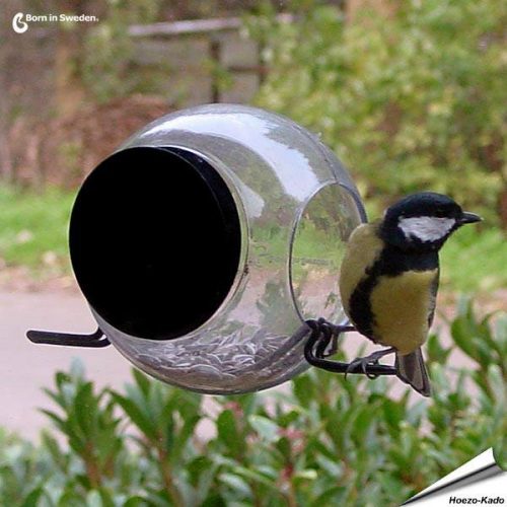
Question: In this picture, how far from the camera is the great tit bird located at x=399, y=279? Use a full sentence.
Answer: The great tit bird located at x=399, y=279 sits 31.8 inches from the camera.

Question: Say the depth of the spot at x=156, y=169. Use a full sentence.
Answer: The z-distance from the camera to the spot at x=156, y=169 is 34.0 inches.

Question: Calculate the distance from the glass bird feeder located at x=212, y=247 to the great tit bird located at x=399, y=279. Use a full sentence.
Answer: A string stretched from the glass bird feeder located at x=212, y=247 to the great tit bird located at x=399, y=279 would measure 4.2 inches.

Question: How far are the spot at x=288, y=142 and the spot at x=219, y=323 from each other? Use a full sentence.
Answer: Measured point to point, the spot at x=288, y=142 and the spot at x=219, y=323 are 4.2 inches apart.

